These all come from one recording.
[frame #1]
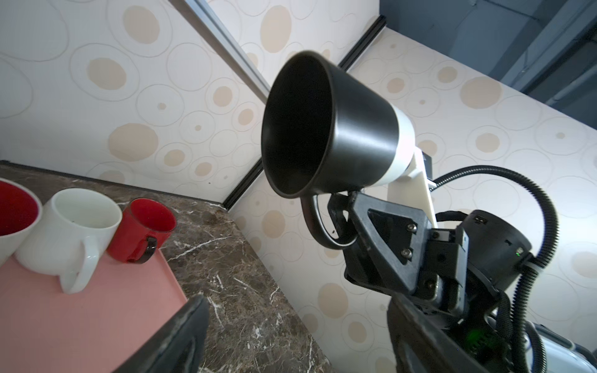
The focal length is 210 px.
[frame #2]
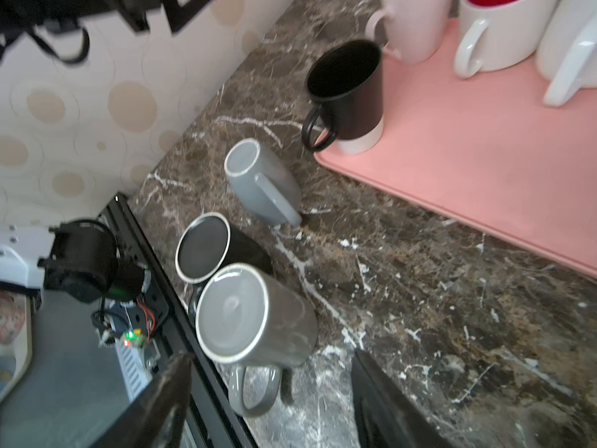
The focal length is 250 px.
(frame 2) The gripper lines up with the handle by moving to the right.
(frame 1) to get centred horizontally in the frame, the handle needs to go right.
